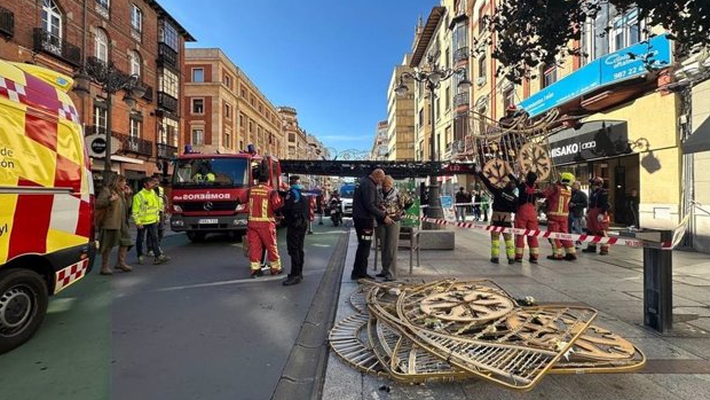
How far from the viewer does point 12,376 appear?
3160 mm

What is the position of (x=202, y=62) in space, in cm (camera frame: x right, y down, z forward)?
(-1628, -1464, 4261)

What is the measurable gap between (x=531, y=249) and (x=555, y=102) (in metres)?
9.54

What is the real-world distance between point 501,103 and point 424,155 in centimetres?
2143

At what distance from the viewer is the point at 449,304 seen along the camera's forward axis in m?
4.09

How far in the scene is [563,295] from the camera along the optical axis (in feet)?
17.9

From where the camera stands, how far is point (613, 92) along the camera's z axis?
12.3 meters

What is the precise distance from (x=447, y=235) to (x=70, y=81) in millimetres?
7904

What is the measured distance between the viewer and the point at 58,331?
13.7 feet

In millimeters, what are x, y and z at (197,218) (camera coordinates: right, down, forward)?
(-4168, 483, 10654)

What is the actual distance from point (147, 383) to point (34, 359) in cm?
125

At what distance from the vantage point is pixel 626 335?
395 centimetres

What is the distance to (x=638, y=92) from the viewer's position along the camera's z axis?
474 inches

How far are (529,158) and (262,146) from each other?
57542mm

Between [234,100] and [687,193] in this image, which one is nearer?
[687,193]

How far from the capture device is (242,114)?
5078cm

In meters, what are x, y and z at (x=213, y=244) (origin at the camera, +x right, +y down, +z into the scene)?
(-3.91, 1.23, 11.15)

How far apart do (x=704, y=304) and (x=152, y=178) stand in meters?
9.43

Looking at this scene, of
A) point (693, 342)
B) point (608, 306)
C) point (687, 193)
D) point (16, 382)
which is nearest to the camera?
point (16, 382)

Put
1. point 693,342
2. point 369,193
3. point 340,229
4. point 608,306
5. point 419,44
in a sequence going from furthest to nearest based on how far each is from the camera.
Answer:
point 419,44, point 340,229, point 369,193, point 608,306, point 693,342

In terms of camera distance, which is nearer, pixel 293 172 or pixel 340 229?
pixel 340 229

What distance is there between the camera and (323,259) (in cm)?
886
